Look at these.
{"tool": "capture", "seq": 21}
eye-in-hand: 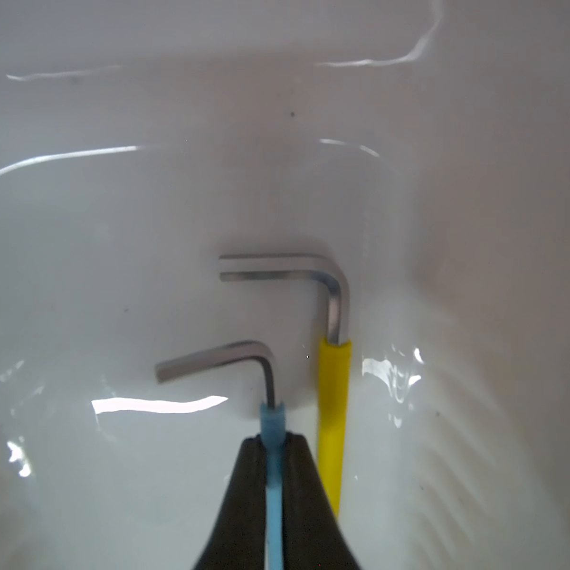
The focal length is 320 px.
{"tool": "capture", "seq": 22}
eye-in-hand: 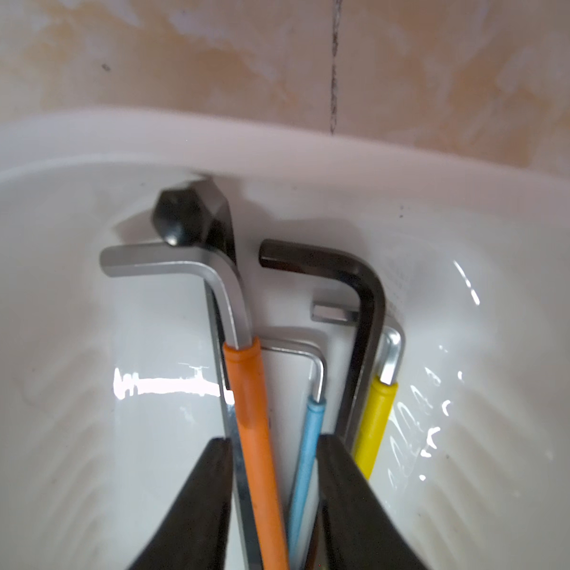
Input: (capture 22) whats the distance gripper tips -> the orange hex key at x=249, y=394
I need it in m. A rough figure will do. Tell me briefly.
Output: Around 0.02m to the orange hex key at x=249, y=394.
